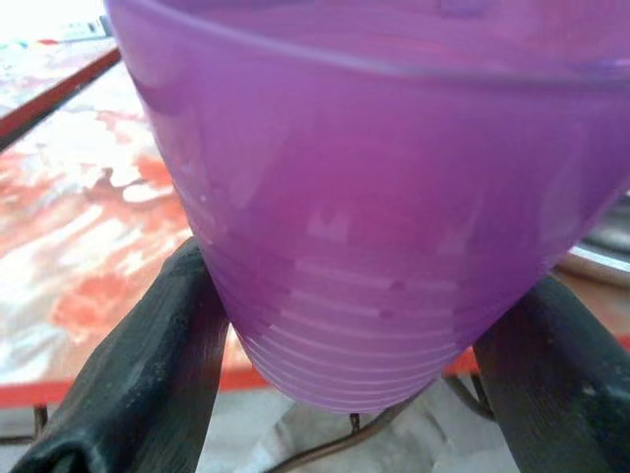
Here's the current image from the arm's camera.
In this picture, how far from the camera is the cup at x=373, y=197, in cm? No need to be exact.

The depth is 5 centimetres.

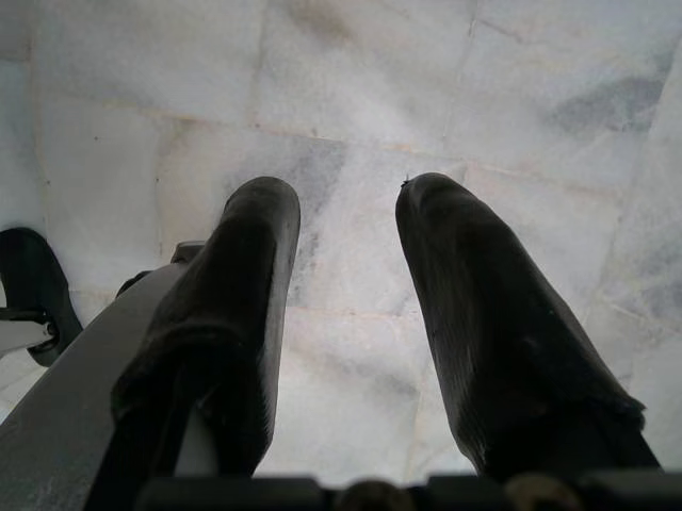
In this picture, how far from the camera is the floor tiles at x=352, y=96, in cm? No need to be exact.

The depth is 60 centimetres.

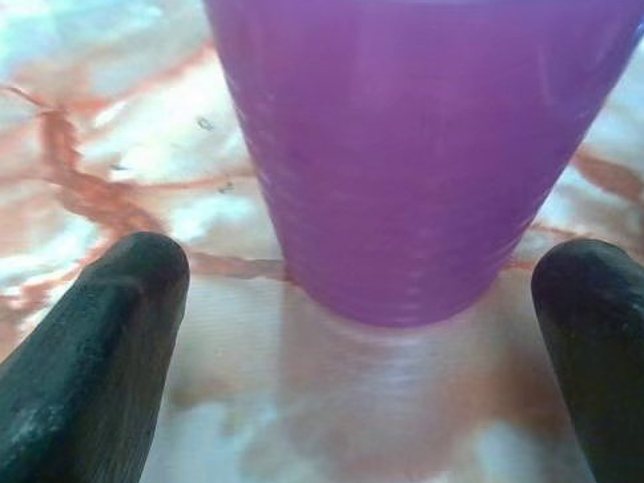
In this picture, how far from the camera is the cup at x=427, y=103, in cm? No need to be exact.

The depth is 7 centimetres.

